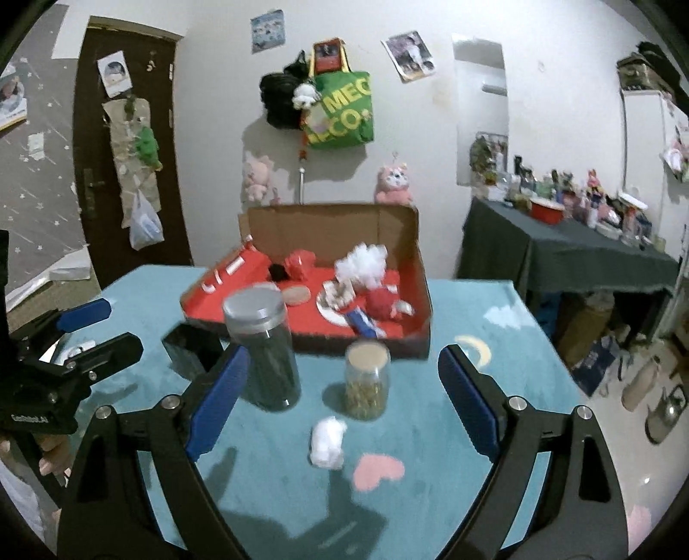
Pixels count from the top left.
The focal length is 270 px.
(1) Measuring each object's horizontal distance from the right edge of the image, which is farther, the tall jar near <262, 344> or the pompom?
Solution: the tall jar
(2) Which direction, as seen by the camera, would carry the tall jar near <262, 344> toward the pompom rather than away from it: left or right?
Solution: right
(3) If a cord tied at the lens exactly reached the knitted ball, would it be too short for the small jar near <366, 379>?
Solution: no
